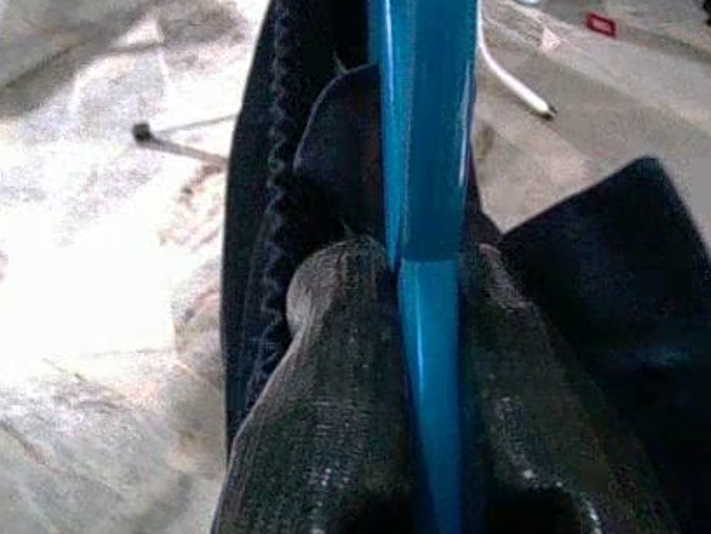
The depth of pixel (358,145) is 11.5cm.
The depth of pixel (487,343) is 6.9cm.
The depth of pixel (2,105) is 114.3cm.
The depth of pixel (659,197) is 8.6cm.
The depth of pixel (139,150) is 115.0cm.
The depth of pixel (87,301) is 97.2cm.
